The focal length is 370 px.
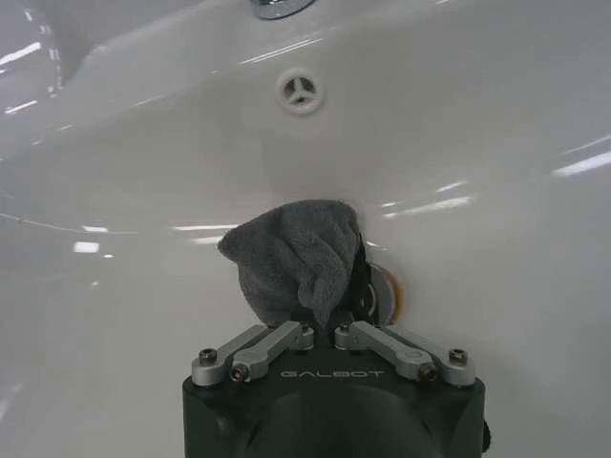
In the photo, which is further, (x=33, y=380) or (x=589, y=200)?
(x=33, y=380)

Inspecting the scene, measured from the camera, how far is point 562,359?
19.5cm

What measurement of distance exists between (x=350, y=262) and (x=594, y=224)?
5.28 inches

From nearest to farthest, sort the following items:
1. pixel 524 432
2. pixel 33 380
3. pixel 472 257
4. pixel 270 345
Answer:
1. pixel 270 345
2. pixel 524 432
3. pixel 472 257
4. pixel 33 380

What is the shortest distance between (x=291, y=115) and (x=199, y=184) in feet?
0.286

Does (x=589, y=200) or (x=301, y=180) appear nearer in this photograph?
(x=589, y=200)

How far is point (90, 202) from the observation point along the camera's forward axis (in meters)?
0.281

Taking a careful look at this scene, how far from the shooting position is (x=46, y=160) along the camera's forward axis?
0.268m

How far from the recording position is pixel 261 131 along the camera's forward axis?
9.40 inches

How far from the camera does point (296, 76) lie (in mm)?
214

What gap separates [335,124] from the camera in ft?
0.753

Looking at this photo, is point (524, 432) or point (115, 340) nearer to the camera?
point (524, 432)

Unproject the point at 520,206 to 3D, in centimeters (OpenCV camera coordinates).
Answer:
(13.1, -1.5, 22.0)

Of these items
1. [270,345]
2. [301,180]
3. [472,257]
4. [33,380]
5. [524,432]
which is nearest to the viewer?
[270,345]

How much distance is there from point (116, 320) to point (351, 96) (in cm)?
23.7

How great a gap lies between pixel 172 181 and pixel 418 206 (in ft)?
0.570

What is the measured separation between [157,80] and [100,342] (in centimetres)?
19.9

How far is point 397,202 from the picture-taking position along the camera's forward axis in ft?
0.828

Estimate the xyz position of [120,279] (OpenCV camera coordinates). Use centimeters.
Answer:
(-14.1, 3.7, 29.3)

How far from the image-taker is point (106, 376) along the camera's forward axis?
0.278 meters

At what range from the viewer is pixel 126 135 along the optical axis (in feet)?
0.825

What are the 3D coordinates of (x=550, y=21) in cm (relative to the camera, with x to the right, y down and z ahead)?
(11.9, -10.0, 17.6)

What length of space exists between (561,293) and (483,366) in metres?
0.059
